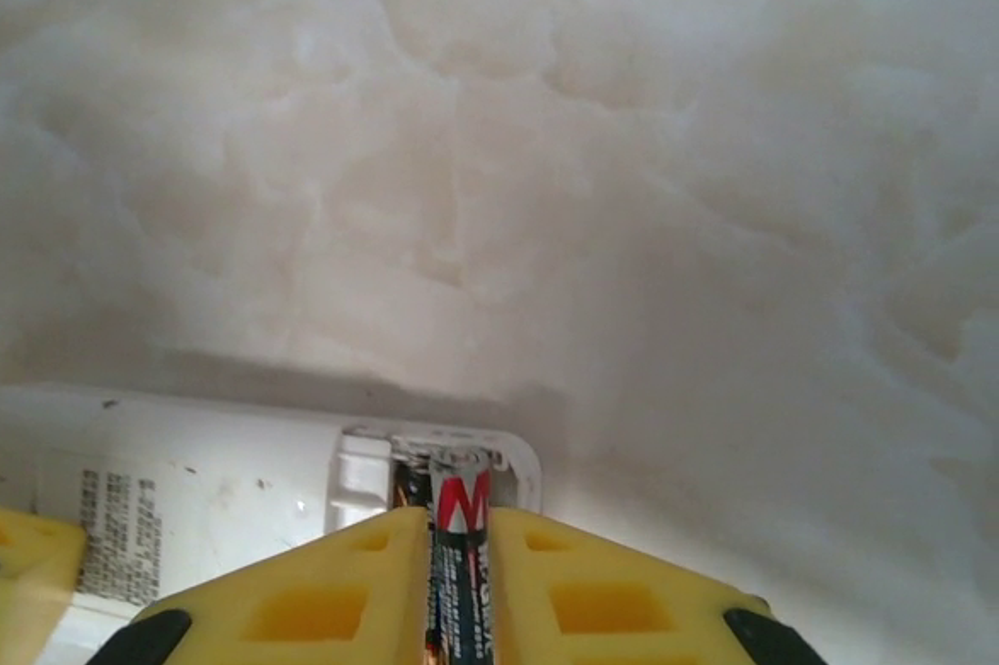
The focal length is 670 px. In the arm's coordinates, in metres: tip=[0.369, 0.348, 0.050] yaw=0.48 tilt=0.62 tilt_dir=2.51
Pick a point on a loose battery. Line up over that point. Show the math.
Loose battery: pixel (462, 604)
Going straight down, the gripper lands at: (506, 498)
Error right in the image ≈ -0.007 m
Error up in the image ≈ -0.018 m
Image right, in the arm's axes = (cos(yaw), sin(yaw)) = (cos(0.48), sin(0.48)) = (0.887, 0.462)
Image up, in the arm's axes = (-sin(yaw), cos(yaw)) = (-0.462, 0.887)
Move = error right × image right + error up × image up = -0.007 × (0.887, 0.462) + (-0.018) × (-0.462, 0.887) = (0.002, -0.019) m
Target = tip + move = (0.369, 0.348) + (0.002, -0.019) = (0.371, 0.329) m
Length of the move = √(0.002² + (-0.019)²) = 0.019 m
Lined up to begin with (within 0.02 m)? 0.019 < 0.02, so yes
